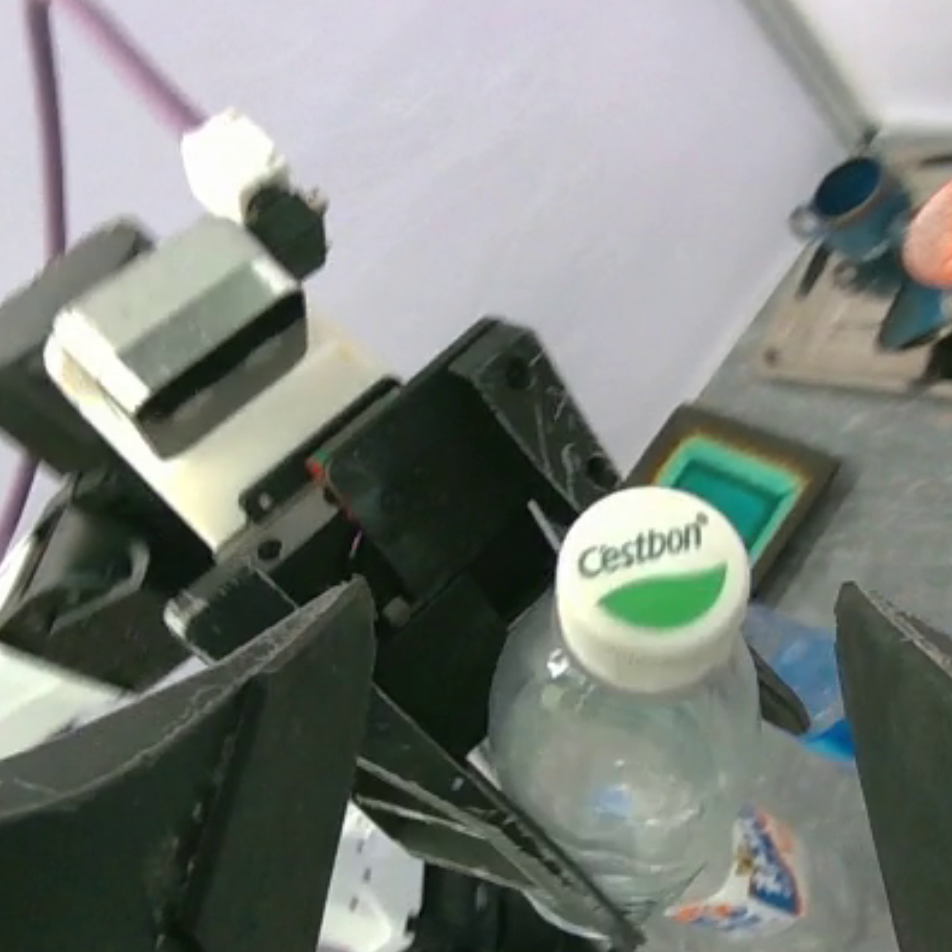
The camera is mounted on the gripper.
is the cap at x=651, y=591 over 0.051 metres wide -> no
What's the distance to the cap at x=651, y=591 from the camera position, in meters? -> 0.151 metres
